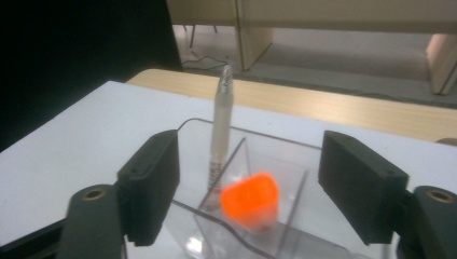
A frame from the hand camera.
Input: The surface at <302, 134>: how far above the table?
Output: about 0.0 cm
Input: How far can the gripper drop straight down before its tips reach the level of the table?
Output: about 12.3 cm
